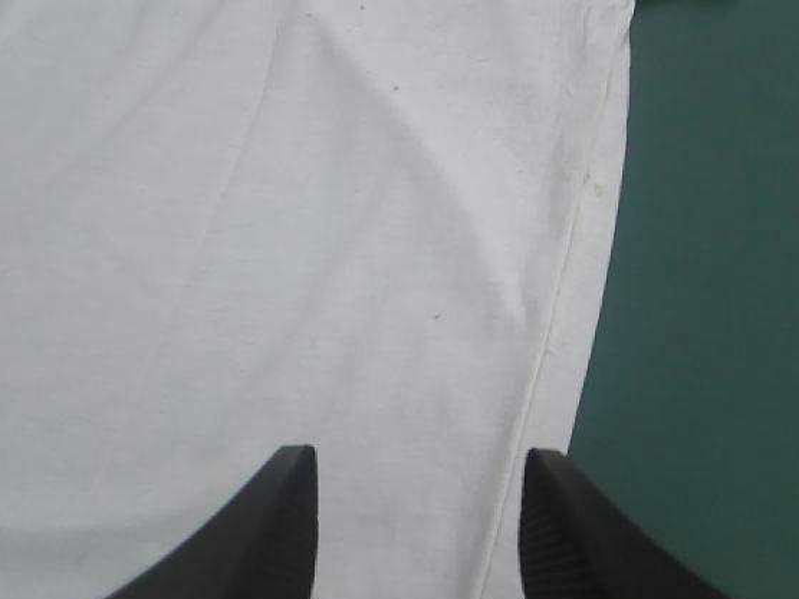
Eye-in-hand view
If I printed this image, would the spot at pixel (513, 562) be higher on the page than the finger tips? no
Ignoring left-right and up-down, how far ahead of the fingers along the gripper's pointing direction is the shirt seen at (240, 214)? 21.6 cm
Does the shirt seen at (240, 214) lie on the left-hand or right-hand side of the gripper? left
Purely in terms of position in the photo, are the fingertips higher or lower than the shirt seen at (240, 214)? lower
